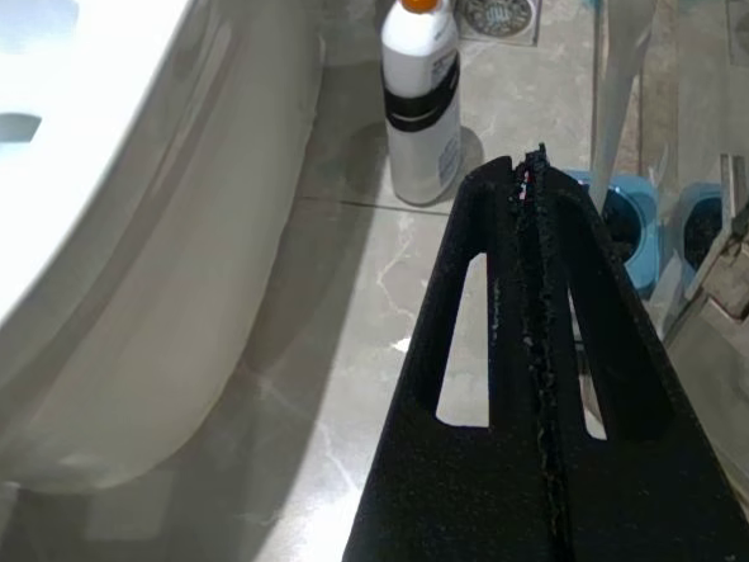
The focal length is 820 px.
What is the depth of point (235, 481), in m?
0.70
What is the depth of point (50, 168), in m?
0.38
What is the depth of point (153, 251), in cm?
54.1
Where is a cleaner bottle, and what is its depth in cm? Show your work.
Location: (420, 94)
Edge pixels: (381, 84), (459, 81)
Span in the image = sqrt((459 - 381)^2 + (84 - 81)^2) = 78 px
True span ≈ 6.9 cm
Distance = focal length * true span / span in the image = 820 * 6.9 / 78 = 72.5 cm
